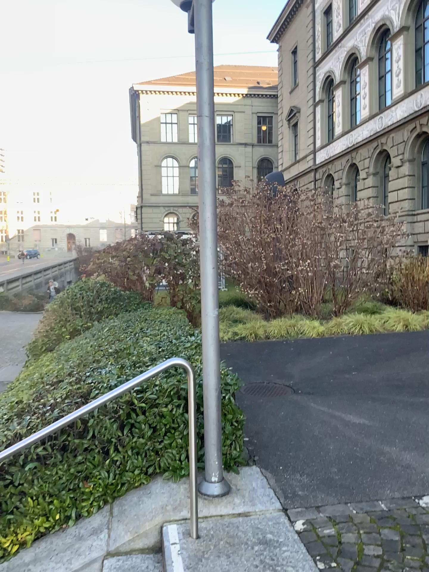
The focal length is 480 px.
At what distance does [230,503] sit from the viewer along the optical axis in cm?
290

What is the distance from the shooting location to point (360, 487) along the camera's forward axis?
9.98ft

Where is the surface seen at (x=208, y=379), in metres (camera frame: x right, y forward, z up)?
(-0.04, 3.02, -0.63)

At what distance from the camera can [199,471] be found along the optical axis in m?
3.25

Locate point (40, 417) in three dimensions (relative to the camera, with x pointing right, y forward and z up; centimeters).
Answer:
(-133, 367, -106)

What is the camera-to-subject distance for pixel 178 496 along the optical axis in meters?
2.98

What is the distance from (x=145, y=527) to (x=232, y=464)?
0.79 meters

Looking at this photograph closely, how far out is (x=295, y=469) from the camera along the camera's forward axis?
11.0 feet

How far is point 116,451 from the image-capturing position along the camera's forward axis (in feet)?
11.3

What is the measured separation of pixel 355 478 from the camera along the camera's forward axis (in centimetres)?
316

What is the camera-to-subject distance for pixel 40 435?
8.01 feet

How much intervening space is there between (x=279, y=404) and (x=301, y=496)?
1.95m

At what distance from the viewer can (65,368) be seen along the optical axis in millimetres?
4637

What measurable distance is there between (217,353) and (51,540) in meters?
1.61

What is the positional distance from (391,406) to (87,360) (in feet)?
9.81

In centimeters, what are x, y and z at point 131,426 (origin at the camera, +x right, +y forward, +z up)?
(-59, 348, -107)
